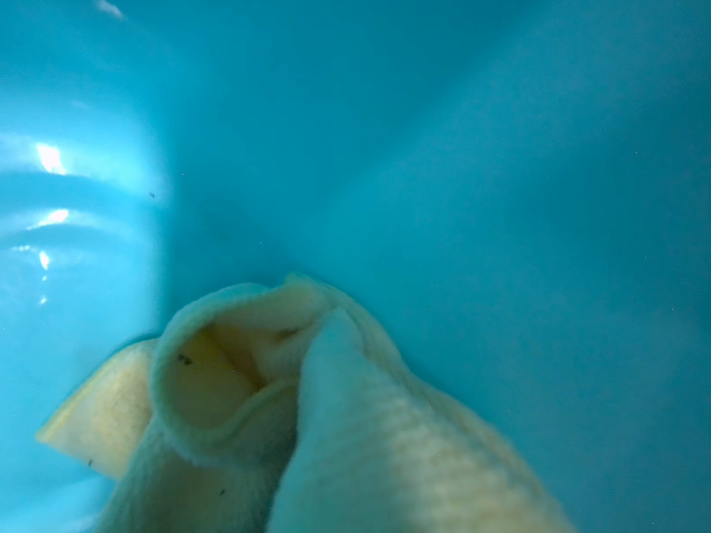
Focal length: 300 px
> I need to know if the point at (101, 318) is closer than 0.21 meters to the camera. Reply YES or NO.
YES.
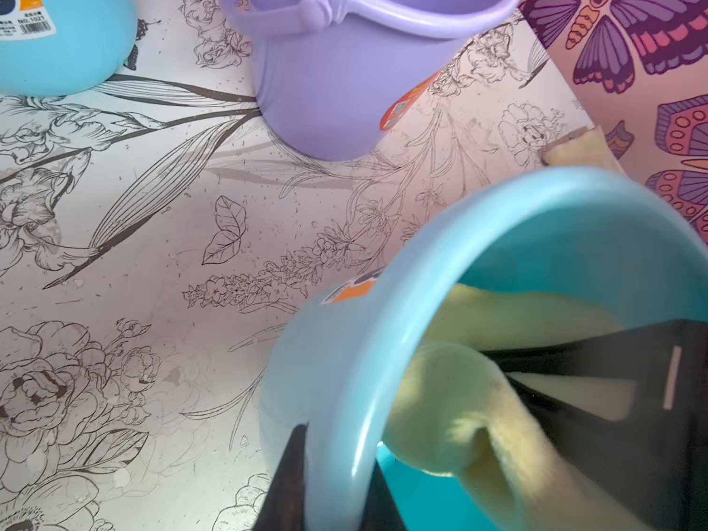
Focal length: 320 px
> I need to know if the lavender bucket at (335, 85) is closer than 0.4 meters to the camera. Reply YES or NO.
YES.
